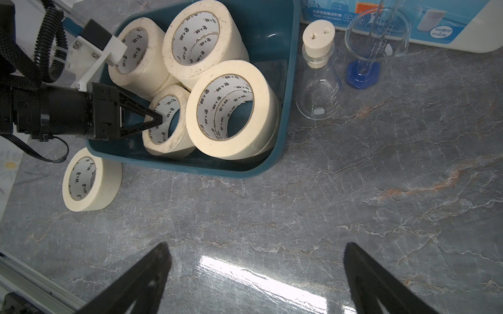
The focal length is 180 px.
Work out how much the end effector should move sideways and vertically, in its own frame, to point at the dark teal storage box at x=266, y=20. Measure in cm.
Right: 1.5 cm, then up: 13.8 cm.

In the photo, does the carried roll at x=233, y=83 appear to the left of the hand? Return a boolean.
True

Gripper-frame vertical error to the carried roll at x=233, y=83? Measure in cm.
Up: 5.9 cm.

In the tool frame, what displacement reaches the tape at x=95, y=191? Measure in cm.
Left: 30.1 cm, then down: 12.0 cm, then forward: 20.0 cm.

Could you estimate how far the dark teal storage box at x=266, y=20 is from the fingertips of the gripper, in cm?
30.9 cm.

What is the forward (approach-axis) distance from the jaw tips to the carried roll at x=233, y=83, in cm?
19.2 cm.

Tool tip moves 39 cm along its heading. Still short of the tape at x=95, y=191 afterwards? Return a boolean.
False

